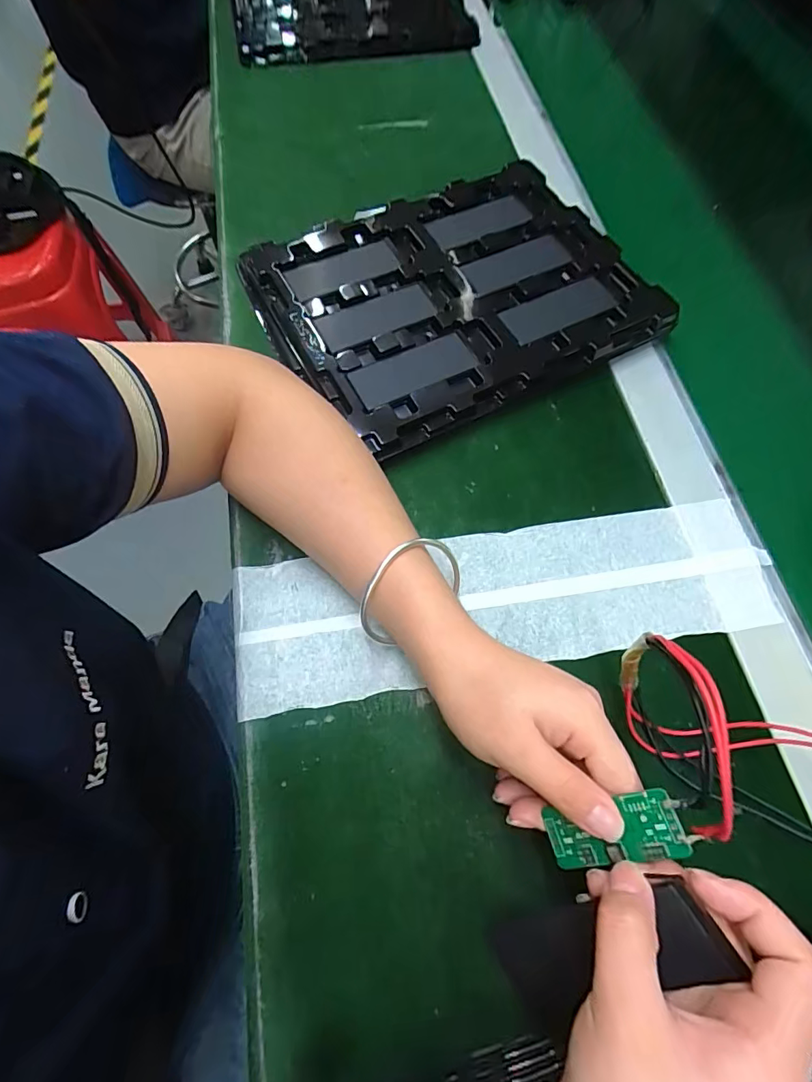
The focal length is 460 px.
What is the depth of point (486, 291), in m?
0.363
